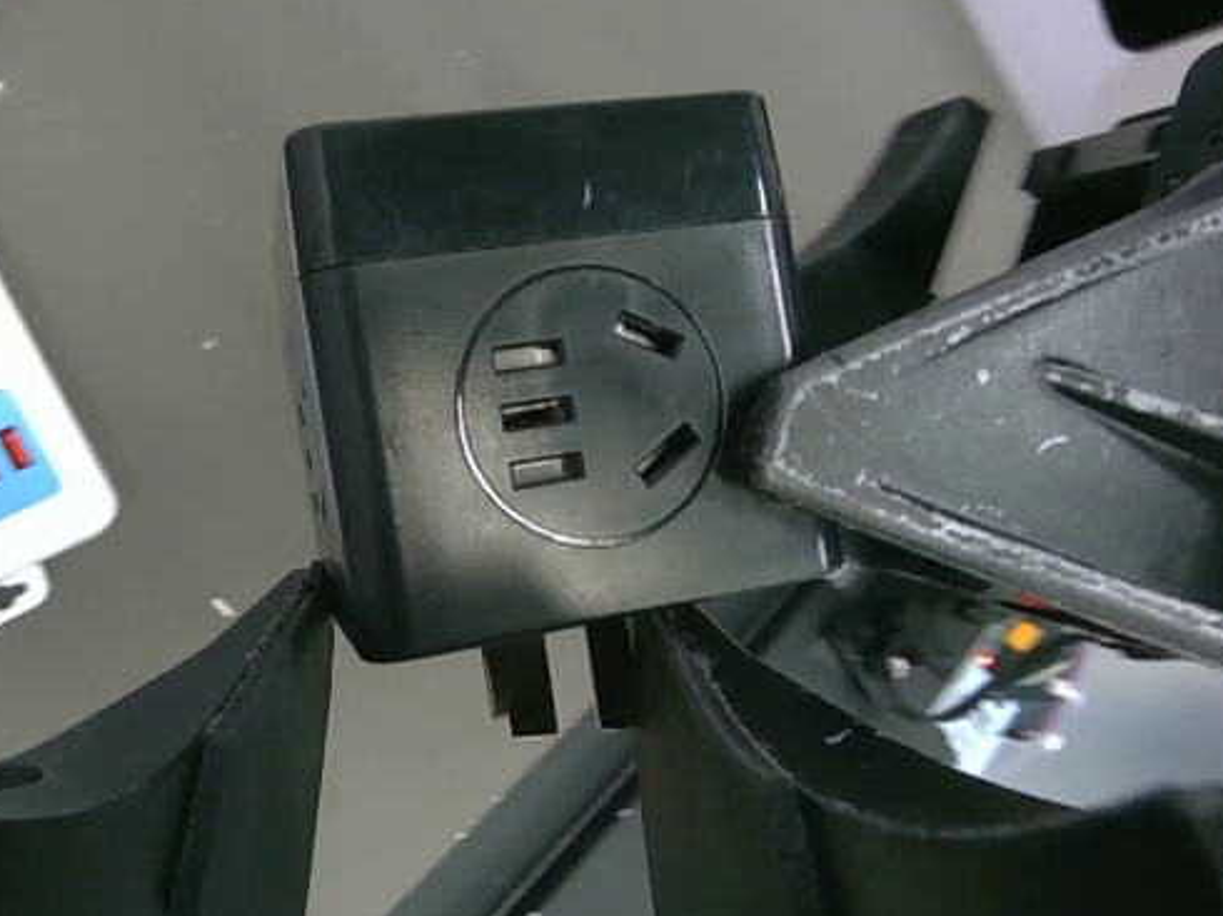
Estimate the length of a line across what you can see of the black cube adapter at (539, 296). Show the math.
True size ≈ 5.8 cm
Edges: (517, 110), (580, 623)
Size in the image = sqrt((580 - 517)^2 + (623 - 110)^2) = 517 px
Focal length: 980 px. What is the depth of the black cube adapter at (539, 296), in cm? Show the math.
Depth = focal length * true size / size in the image = 980 * 5.8 / 517 = 11.0 cm
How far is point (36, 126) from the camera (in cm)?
32.2
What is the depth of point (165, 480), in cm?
32.3
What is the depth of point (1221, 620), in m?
0.11
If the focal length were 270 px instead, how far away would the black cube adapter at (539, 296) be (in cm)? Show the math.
Depth = focal length * true size / size in the image = 270 * 5.8 / 517 = 3.0 cm
